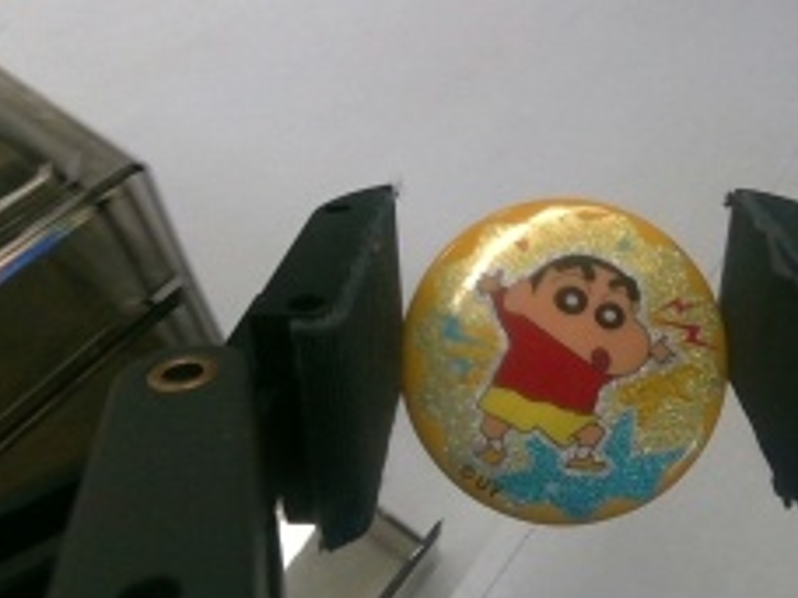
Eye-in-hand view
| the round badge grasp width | 4 centimeters |
